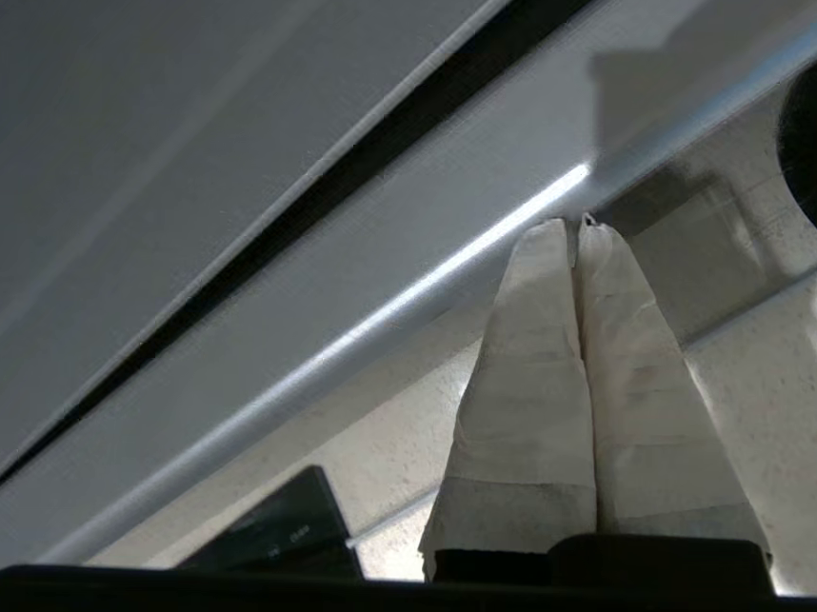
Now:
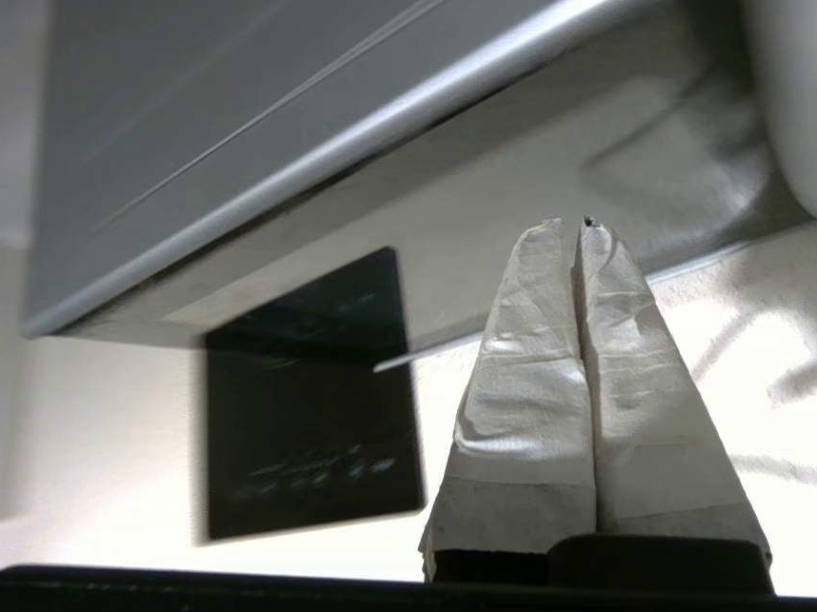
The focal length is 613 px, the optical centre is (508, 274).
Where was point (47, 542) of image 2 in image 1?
out of view
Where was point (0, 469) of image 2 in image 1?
out of view
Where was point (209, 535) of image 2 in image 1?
out of view
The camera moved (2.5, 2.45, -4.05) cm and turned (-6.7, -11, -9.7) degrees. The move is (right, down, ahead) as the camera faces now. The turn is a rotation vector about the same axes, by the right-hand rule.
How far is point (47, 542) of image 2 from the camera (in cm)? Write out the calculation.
Match in image 1: out of view, so can't triangulate
Estimated depth: about 91.1 cm
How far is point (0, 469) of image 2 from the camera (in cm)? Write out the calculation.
Match in image 1: out of view, so can't triangulate
Estimated depth: about 89.9 cm
